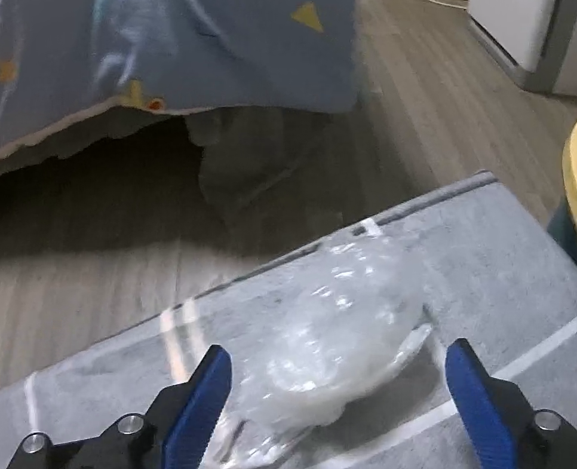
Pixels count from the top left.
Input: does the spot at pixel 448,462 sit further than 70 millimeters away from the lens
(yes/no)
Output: yes
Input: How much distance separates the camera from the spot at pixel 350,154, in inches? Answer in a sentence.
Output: The distance from the camera to the spot at pixel 350,154 is 23 inches.
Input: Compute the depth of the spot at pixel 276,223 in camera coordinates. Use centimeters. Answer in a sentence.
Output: The estimated depth of the spot at pixel 276,223 from the camera is 52 centimeters.
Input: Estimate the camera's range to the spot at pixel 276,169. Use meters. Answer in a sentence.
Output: Looking through the camera, the spot at pixel 276,169 is about 0.55 meters away.
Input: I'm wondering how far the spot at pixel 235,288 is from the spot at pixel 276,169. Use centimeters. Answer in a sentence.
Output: The straight-line distance between the spot at pixel 276,169 and the spot at pixel 235,288 is 37 centimeters.
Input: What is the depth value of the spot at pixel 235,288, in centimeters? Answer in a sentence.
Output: The camera sees the spot at pixel 235,288 at a depth of 20 centimeters.
